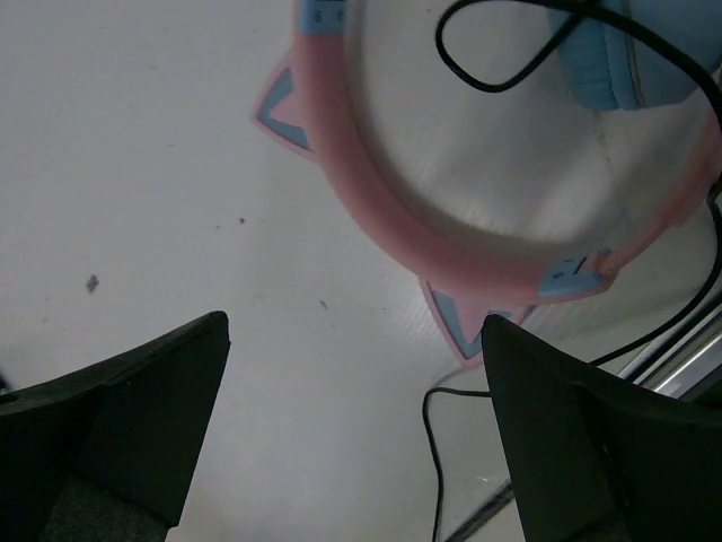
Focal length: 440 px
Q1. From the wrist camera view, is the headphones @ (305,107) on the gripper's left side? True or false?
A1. true

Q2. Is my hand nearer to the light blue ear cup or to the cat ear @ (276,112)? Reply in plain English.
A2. The light blue ear cup is the nearer one.

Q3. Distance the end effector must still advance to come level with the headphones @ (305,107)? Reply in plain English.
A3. Roughly 4.5 inches.

